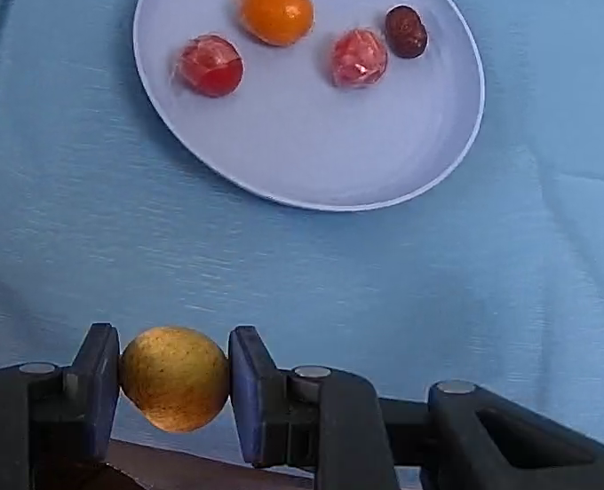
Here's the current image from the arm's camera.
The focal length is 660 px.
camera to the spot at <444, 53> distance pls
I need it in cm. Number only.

38.8

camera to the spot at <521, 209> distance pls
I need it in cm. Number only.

37.2

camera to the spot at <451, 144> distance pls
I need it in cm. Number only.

35.9

